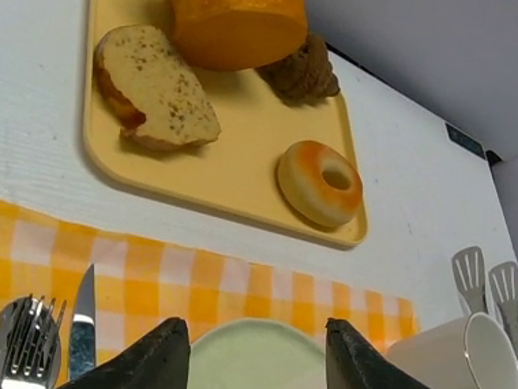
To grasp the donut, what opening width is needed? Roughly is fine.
~0.09 meters
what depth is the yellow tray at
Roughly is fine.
~0.47 meters
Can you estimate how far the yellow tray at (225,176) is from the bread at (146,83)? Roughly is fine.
~0.10 meters
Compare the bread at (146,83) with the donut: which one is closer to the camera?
the bread
